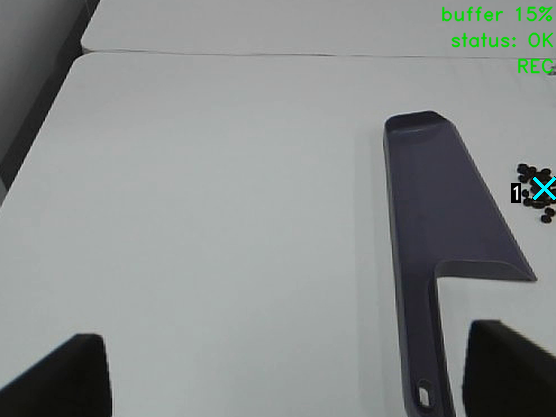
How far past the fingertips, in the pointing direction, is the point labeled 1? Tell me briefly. That'd be 363 mm.
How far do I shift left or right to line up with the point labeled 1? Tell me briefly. 236 mm to the right, more or less.
